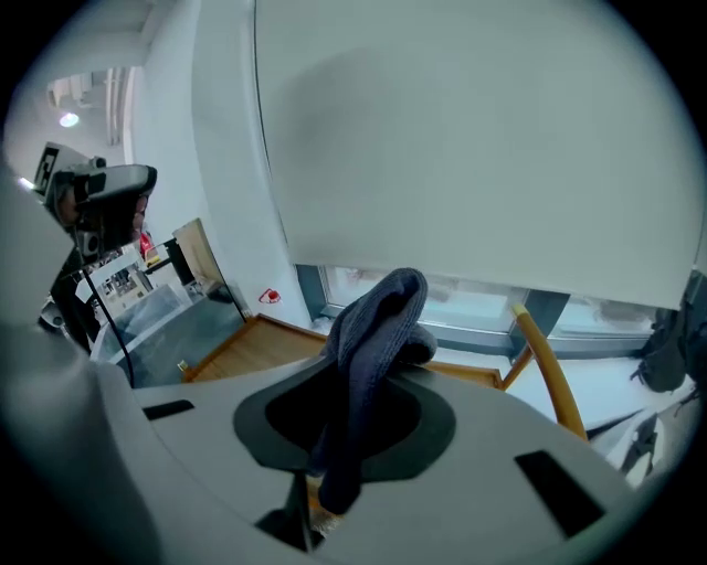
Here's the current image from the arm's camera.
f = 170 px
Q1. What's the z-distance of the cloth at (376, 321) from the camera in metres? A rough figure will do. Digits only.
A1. 0.10

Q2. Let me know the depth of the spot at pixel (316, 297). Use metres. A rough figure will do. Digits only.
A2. 0.78

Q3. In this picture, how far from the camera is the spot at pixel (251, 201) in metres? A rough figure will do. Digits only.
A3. 0.46

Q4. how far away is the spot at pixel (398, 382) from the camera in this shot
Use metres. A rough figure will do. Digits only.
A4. 0.07

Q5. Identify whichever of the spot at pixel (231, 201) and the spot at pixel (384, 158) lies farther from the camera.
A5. spot at pixel (231, 201)

